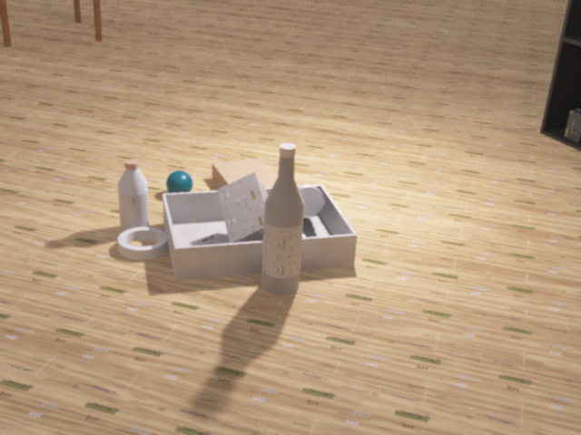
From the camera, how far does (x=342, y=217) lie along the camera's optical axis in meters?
1.608

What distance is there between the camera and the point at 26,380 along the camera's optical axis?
118.6 centimetres

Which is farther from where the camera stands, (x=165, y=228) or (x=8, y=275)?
(x=165, y=228)

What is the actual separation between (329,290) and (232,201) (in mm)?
288

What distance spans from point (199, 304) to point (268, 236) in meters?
0.186

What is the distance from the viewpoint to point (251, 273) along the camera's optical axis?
1.514 m

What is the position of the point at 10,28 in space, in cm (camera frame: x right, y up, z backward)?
(-127.5, 86.2, -333.9)

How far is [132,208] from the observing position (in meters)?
1.603

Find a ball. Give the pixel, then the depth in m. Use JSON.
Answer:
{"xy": [179, 182], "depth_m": 1.790}

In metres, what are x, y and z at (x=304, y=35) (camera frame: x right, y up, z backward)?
(0.067, 0.872, -3.512)

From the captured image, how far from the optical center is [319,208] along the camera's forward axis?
5.360 feet

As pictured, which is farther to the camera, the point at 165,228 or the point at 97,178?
the point at 97,178

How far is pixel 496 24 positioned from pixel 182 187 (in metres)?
2.769

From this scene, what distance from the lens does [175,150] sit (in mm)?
2107

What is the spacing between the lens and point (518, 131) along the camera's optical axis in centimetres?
241.1

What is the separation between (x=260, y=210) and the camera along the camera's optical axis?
1526 mm

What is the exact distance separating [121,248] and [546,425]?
35.42 inches
